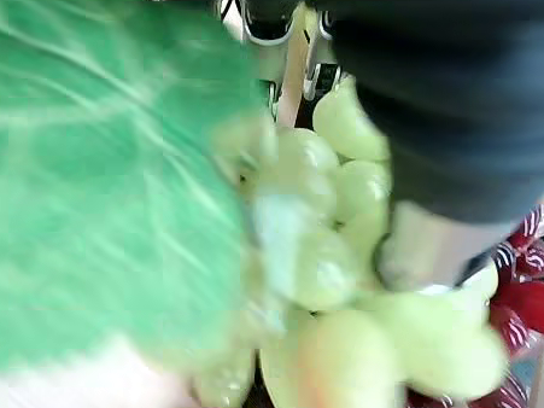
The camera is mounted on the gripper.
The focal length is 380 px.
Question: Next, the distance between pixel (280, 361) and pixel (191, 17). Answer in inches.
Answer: 3.8 in

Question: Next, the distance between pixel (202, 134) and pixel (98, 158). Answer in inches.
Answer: 0.8 in

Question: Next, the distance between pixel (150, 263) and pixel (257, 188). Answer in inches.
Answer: 1.7 in

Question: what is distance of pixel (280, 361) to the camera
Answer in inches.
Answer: 4.5 in

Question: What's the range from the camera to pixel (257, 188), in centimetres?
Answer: 10.6 cm

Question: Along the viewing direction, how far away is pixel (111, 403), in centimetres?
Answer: 11.7 cm

